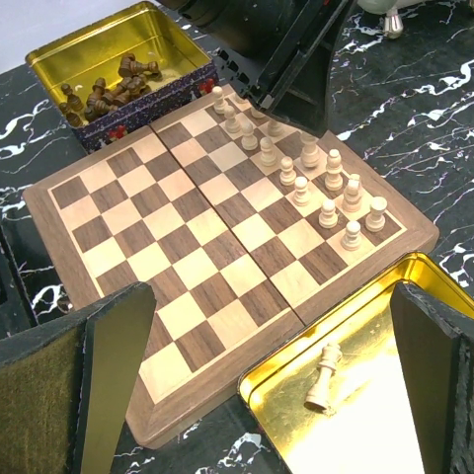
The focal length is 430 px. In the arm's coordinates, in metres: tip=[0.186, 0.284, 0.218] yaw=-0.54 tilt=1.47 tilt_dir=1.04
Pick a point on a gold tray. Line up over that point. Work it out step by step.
Gold tray: at (330, 443)
Going straight down, the gripper lands at: (305, 416)
Error right in the picture: about 0.017 m
Error up in the picture: about -0.019 m
Picture right, in the arm's axes = (cos(yaw), sin(yaw)) = (cos(-0.54), sin(-0.54)) = (0.858, -0.514)
Picture up, in the arm's axes = (-sin(yaw), cos(yaw)) = (0.514, 0.858)
Move = error right * picture right + error up * picture up = 0.017 * (0.858, -0.514) + (-0.019) * (0.514, 0.858) = (0.005, -0.025) m
New position = tip + move = (0.186, 0.284) + (0.005, -0.025) = (0.191, 0.259) m
Distance to move = sqrt(0.005^2 + (-0.025)^2) = 0.025 m
Lined up before moving (within 0.02 m)? 0.025 >= 0.02, so no
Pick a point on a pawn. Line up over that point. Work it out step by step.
Pawn: at (351, 242)
Going straight down, the gripper lands at: (305, 416)
Error right in the picture: about 0.044 m
Error up in the picture: about 0.128 m
Picture right, in the arm's axes = (cos(yaw), sin(yaw)) = (cos(-0.54), sin(-0.54)) = (0.858, -0.514)
Picture up, in the arm's axes = (-sin(yaw), cos(yaw)) = (0.514, 0.858)
Move = error right * picture right + error up * picture up = 0.044 * (0.858, -0.514) + 0.128 * (0.514, 0.858) = (0.104, 0.087) m
New position = tip + move = (0.186, 0.284) + (0.104, 0.087) = (0.290, 0.371) m
Distance to move = sqrt(0.104^2 + 0.087^2) = 0.136 m
Lined up before moving (within 0.02 m)? 0.136 >= 0.02, so no
